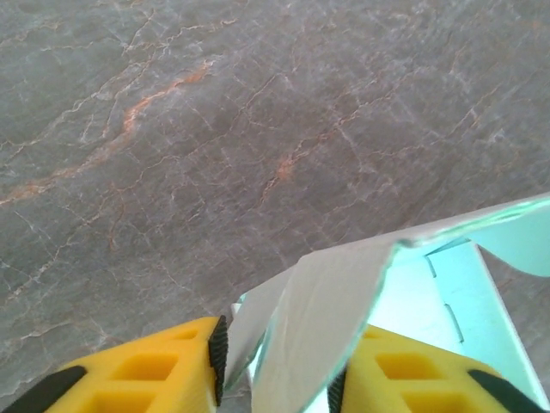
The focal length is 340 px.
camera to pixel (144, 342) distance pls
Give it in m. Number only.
0.073

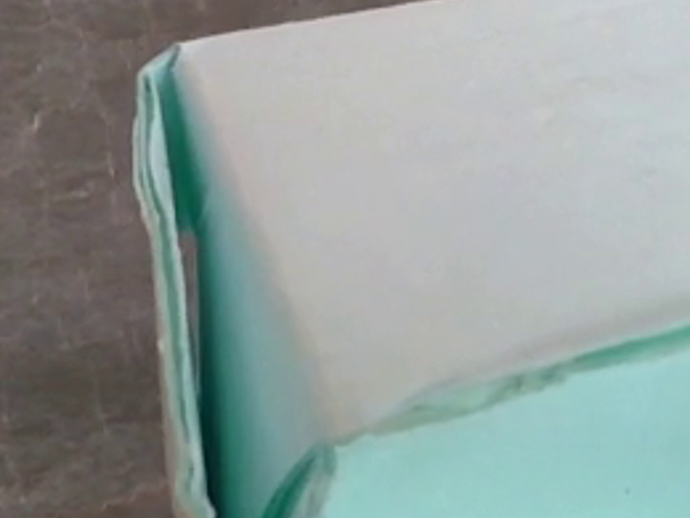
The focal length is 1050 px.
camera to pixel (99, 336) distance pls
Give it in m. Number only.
0.216

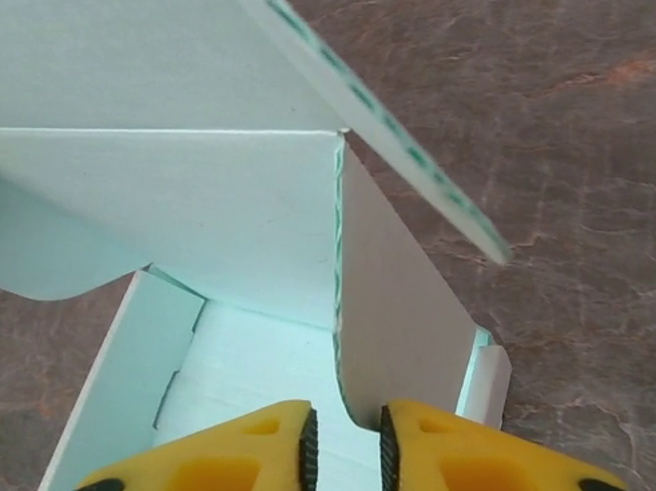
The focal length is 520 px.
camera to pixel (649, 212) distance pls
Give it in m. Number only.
0.176

